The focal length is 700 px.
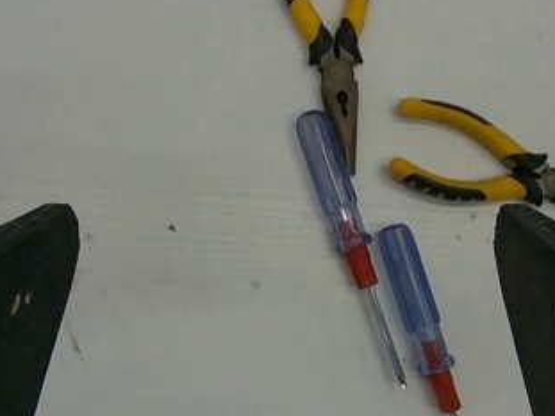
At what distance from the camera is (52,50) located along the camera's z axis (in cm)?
38.7

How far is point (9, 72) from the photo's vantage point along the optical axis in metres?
0.38

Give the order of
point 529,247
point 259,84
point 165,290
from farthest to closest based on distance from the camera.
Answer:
point 259,84 → point 165,290 → point 529,247

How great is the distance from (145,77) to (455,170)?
0.19m

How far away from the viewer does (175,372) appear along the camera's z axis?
0.37 m

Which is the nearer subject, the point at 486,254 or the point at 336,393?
the point at 336,393

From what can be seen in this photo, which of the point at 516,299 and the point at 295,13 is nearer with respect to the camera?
the point at 516,299

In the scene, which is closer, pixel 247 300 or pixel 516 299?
pixel 516 299

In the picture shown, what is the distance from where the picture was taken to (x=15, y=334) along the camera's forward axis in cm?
12.4

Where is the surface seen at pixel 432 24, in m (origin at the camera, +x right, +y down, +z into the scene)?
(0.097, -0.115, 0.425)

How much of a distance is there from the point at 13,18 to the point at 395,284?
25.8 cm

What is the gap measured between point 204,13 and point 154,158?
0.302ft

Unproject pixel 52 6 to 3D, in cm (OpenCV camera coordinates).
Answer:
(-12.7, -11.4, 39.2)

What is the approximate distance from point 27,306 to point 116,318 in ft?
0.80

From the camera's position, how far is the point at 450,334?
39.1 centimetres

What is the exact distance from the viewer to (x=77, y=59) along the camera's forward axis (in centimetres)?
38.8

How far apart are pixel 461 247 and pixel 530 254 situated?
0.28 meters

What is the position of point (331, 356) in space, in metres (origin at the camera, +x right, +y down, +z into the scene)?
(0.029, 0.078, 0.379)

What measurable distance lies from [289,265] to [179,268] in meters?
0.06

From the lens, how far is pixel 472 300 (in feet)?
1.30

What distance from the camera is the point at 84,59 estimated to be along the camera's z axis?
1.276 ft

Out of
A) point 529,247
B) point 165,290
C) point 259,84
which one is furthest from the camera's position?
point 259,84

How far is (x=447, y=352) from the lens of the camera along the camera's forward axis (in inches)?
14.89
